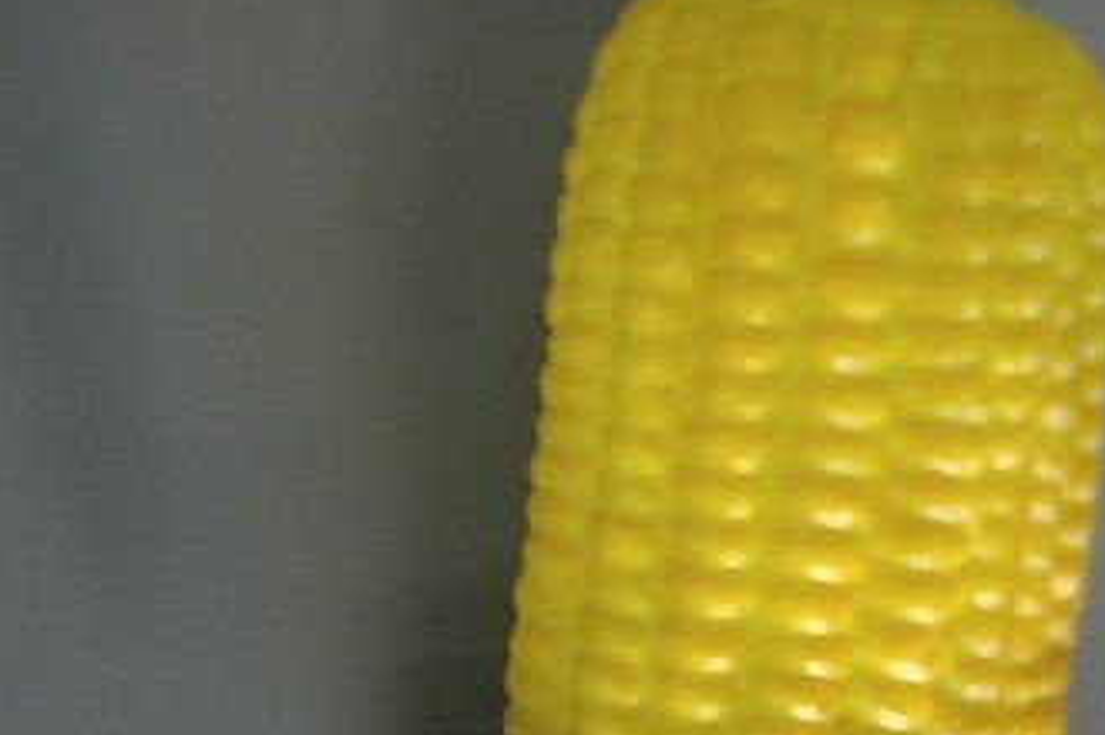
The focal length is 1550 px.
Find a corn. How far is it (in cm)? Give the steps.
Position in the image: (841, 256)
Opposite edges: (532, 507), (1083, 566)
Span in the image = √((1083 − 532)² + (566 − 507)²) = 554 px
True span ≈ 4.7 cm
Distance = focal length × true span / span in the image = 1550 × 4.7 / 554 = 13.1 cm
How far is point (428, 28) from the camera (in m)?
0.161
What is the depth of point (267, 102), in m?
0.160
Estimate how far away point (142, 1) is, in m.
0.158
